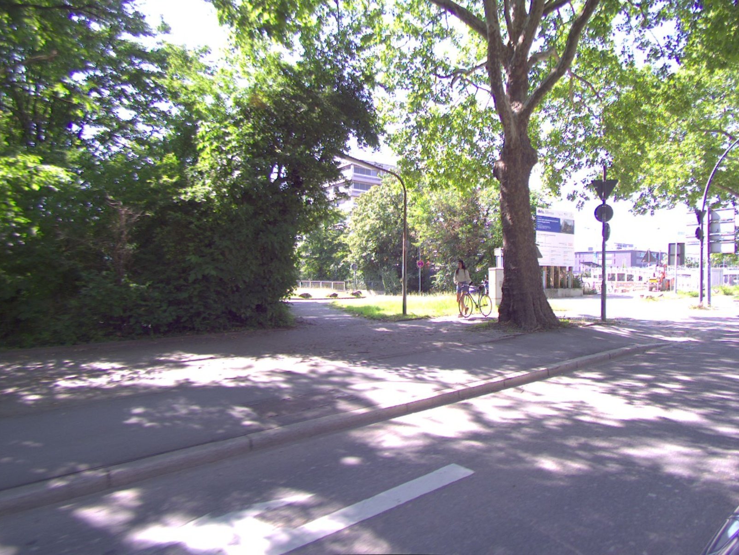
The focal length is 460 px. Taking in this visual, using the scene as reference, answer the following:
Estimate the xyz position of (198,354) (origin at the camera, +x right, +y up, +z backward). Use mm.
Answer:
(-2890, -1244, -7912)

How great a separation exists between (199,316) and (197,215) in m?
2.08

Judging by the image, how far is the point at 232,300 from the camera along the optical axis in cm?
1018

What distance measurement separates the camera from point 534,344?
8974 mm

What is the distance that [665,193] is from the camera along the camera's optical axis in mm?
26920

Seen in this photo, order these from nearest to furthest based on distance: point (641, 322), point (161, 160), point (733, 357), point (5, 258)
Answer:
point (733, 357)
point (5, 258)
point (161, 160)
point (641, 322)

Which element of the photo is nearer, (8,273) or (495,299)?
(8,273)

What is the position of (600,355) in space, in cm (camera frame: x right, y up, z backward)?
(429, -139, -834)

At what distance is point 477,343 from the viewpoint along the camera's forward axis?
354 inches

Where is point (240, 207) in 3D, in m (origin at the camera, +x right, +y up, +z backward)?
(-2.60, 1.35, -9.37)

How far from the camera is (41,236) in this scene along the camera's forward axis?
10.3m

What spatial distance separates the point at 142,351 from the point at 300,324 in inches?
166

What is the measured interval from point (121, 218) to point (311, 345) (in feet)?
14.0

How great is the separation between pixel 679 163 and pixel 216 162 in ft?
82.9

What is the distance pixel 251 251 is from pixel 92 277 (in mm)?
3335

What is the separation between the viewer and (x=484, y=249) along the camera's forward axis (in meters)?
35.8

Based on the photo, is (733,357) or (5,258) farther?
(5,258)

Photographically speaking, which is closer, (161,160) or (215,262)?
(215,262)

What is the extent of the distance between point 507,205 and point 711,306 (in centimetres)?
1479

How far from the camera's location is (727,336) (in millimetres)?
11014

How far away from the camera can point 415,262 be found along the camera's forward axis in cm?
4333

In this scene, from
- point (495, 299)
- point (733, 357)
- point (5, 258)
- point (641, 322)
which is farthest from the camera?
point (495, 299)

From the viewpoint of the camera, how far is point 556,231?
115 feet
